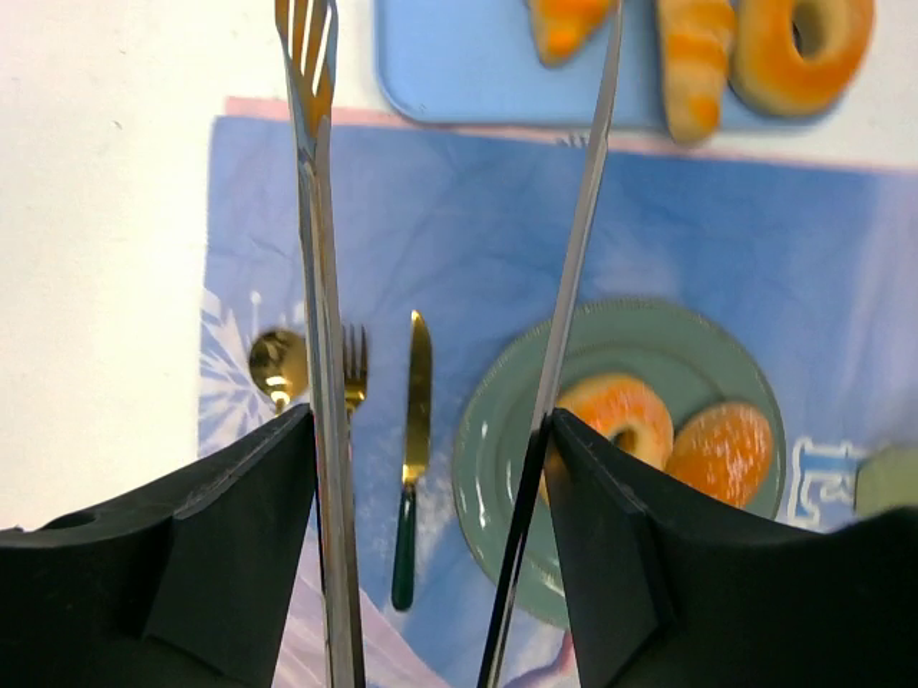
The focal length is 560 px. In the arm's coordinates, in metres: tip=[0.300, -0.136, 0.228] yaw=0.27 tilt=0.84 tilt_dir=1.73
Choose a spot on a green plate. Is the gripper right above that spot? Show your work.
Green plate: pixel (488, 472)
Spot straight below the gripper: (406, 361)
Error right in the image: about 0.052 m
Error up in the image: about -0.070 m
Image right, in the arm's axes = (cos(yaw), sin(yaw)) = (cos(0.27), sin(0.27)) = (0.964, 0.267)
Image up, in the arm's axes = (-sin(yaw), cos(yaw)) = (-0.267, 0.964)
Move = error right * image right + error up * image up = 0.052 * (0.964, 0.267) + (-0.070) * (-0.267, 0.964) = (0.069, -0.054) m
Goal = tip + move = (0.300, -0.136) + (0.069, -0.054) = (0.369, -0.190) m
Length of the move = sqrt(0.069^2 + (-0.054)^2) = 0.088 m
Lined up (within 0.02 m)? 0.088 >= 0.02, so no
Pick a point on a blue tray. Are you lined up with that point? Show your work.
Blue tray: pixel (459, 58)
Spot straight below the gripper: (406, 361)
Error right in the image: about 0.033 m
Error up in the image: about 0.189 m
Image right, in the arm's axes = (cos(yaw), sin(yaw)) = (cos(0.27), sin(0.27)) = (0.964, 0.267)
Image up, in the arm's axes = (-sin(yaw), cos(yaw)) = (-0.267, 0.964)
Move = error right * image right + error up * image up = 0.033 * (0.964, 0.267) + 0.189 * (-0.267, 0.964) = (-0.019, 0.191) m
Goal = tip + move = (0.300, -0.136) + (-0.019, 0.191) = (0.281, 0.055) m
Length of the move = sqrt((-0.019)^2 + 0.191^2) = 0.192 m
Lined up (within 0.02 m)? 0.192 >= 0.02, so no
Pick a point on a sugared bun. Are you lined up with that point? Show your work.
Sugared bun: pixel (722, 452)
Spot straight below the gripper: (406, 361)
Error right in the image: about 0.186 m
Error up in the image: about -0.051 m
Image right, in the arm's axes = (cos(yaw), sin(yaw)) = (cos(0.27), sin(0.27)) = (0.964, 0.267)
Image up, in the arm's axes = (-sin(yaw), cos(yaw)) = (-0.267, 0.964)
Move = error right * image right + error up * image up = 0.186 * (0.964, 0.267) + (-0.051) * (-0.267, 0.964) = (0.193, 0.000) m
Goal = tip + move = (0.300, -0.136) + (0.193, 0.000) = (0.493, -0.136) m
Length of the move = sqrt(0.193^2 + 0.000^2) = 0.193 m
Lined up (within 0.02 m)? 0.193 >= 0.02, so no
